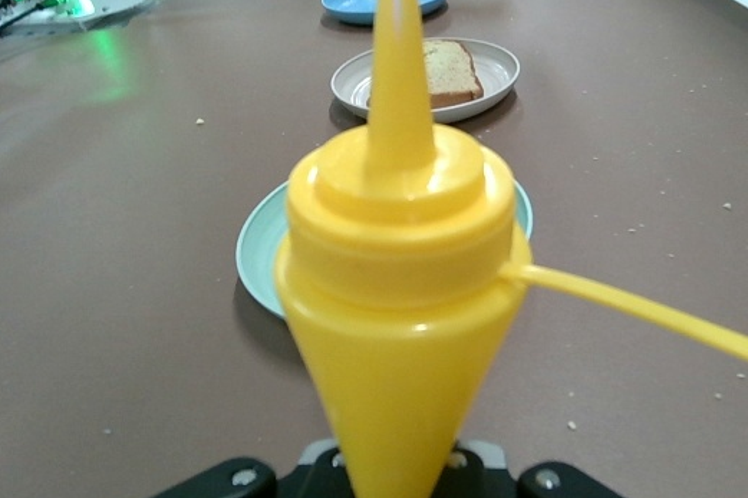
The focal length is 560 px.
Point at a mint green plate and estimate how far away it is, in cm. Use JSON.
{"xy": [263, 233], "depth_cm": 39.0}
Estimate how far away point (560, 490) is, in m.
0.106
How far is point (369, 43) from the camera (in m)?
0.743
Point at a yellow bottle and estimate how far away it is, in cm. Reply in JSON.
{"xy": [399, 304], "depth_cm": 8.0}
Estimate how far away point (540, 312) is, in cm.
33.5
